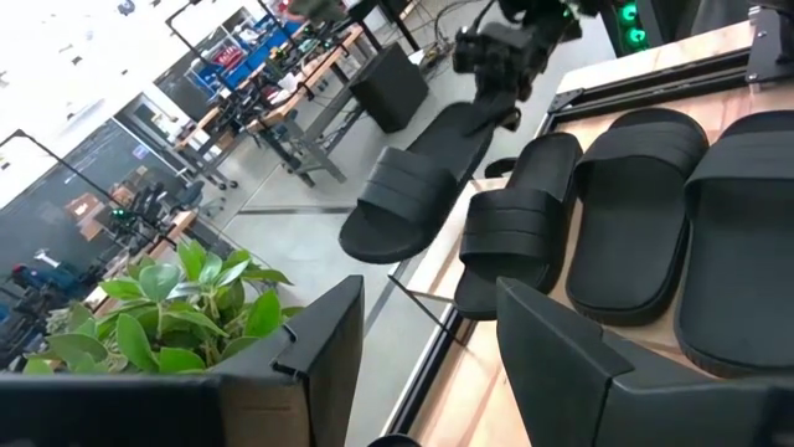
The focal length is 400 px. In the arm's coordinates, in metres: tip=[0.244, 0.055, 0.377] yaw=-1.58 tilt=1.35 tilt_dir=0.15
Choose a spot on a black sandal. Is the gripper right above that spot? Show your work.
Black sandal: pixel (416, 185)
Spot straight below the gripper: below the picture
Gap right in the picture ≈ -0.056 m
Gap up in the picture ≈ 0.241 m
Picture right, in the arm's axes = (cos(yaw), sin(yaw)) = (cos(-1.58), sin(-1.58)) = (-0.009, -1.000)
Picture up, in the arm's axes = (-sin(yaw), cos(yaw)) = (1.000, -0.009)
Move = gap right × picture right + gap up × picture up = -0.056 × (-0.009, -1.000) + 0.241 × (1.000, -0.009) = (0.242, 0.054) m
New position = tip + move = (0.244, 0.055) + (0.242, 0.054) = (0.486, 0.109) m
Length of the move = √(0.242² + 0.054²) = 0.248 m
Lined up (within 0.02 m)? 0.248 ≥ 0.02, so no
